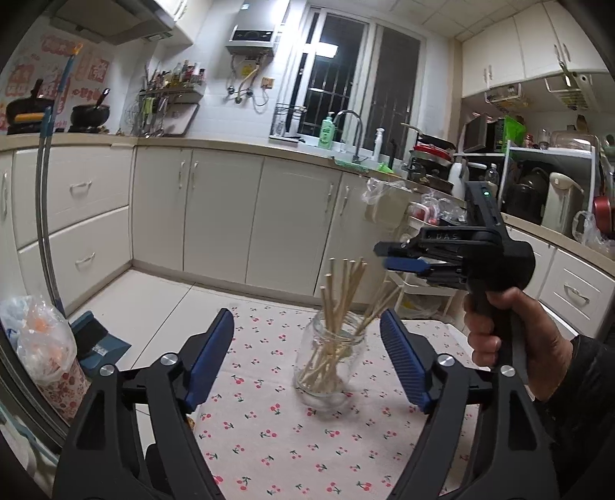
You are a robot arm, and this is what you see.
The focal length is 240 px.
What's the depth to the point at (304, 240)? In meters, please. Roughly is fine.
1.17 m.

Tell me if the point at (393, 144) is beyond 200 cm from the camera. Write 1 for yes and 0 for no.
0

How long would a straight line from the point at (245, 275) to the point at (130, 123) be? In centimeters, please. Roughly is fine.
144 cm.

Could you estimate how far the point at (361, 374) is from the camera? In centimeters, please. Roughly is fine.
34 cm.

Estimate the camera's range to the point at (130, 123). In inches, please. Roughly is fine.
47 in.

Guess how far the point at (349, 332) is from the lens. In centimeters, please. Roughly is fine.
28 cm.

